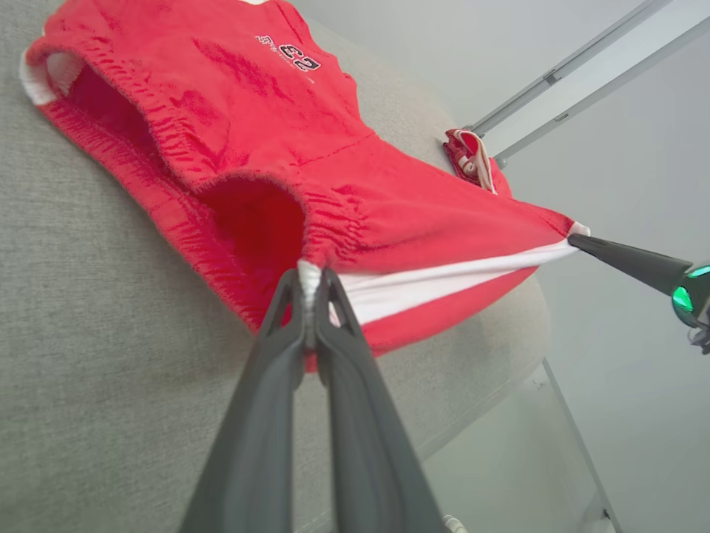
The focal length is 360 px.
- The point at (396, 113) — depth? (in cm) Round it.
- 46 cm
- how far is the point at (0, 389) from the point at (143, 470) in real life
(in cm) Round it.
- 6 cm
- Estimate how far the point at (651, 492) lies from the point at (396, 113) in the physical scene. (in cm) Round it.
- 113 cm
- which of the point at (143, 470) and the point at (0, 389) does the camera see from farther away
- the point at (143, 470)
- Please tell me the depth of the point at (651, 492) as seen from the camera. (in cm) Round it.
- 95 cm
